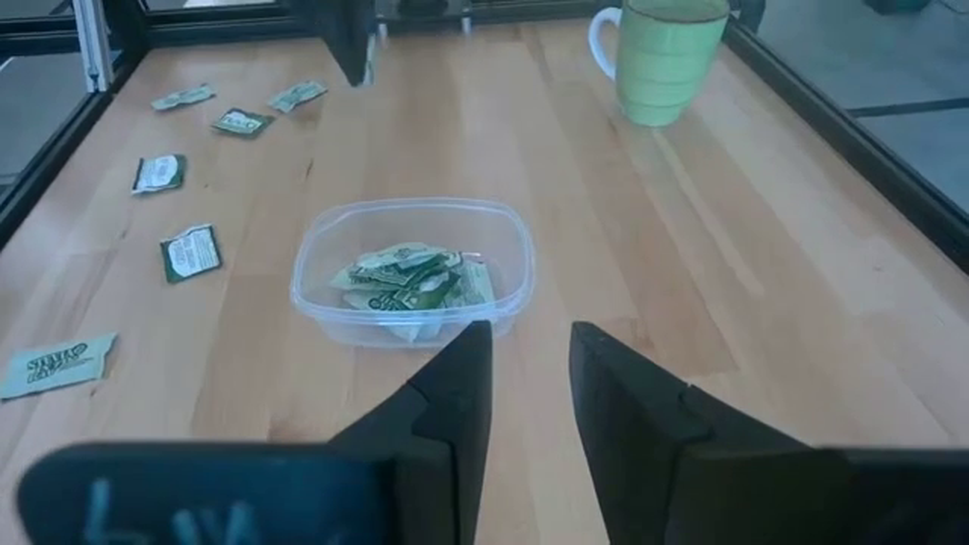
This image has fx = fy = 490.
Pushing the green-and-white packet at (49, 368) away from the green mug at (671, 29): left or right, camera view? Answer in JSON. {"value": "left"}
Exchanging the green-and-white packet at (49, 368) with the green mug at (671, 29), does the green mug at (671, 29) travel toward the image's left or right side? Answer in JSON. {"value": "left"}
